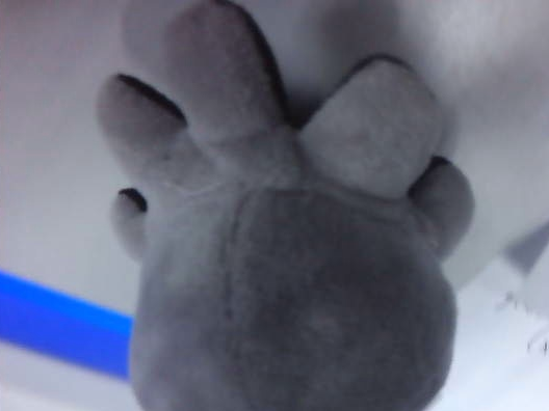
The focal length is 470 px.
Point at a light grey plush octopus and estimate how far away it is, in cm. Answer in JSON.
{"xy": [289, 300], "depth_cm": 7.2}
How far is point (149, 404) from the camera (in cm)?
7.9
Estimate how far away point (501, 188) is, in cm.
12.0
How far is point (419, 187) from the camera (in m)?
0.098
